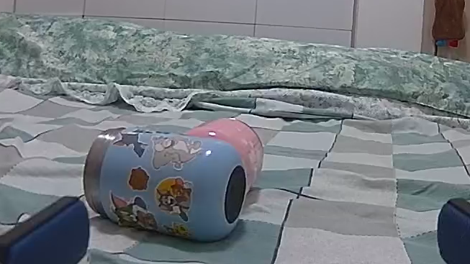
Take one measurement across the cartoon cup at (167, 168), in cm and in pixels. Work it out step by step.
Physical span ≈ 7.4 cm
Edges: (155, 230), (174, 134)
Span in pixels = √((174 - 155)² + (230 - 134)²) = 98 px
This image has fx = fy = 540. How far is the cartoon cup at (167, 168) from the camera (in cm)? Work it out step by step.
Distance = focal length × physical span / span in pixels = 540 × 7.4 / 98 = 40.8 cm
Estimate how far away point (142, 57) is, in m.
1.295
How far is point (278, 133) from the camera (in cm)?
91.8
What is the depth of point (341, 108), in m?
1.069
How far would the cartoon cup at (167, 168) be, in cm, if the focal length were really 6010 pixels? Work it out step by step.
Distance = focal length × physical span / span in pixels = 6010 × 7.4 / 98 = 453.8 cm
